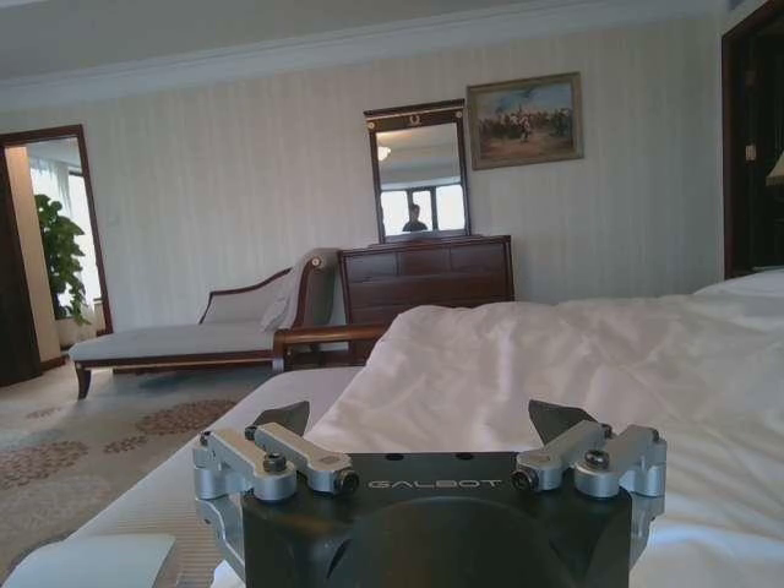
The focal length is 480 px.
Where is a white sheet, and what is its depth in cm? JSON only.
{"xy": [687, 366], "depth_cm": 79.1}
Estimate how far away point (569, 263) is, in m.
3.62
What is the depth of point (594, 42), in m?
3.42
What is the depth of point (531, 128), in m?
3.53
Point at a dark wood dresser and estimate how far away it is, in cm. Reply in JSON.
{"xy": [390, 278], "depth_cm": 330.1}
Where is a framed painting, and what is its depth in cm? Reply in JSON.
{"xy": [523, 121], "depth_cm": 353.2}
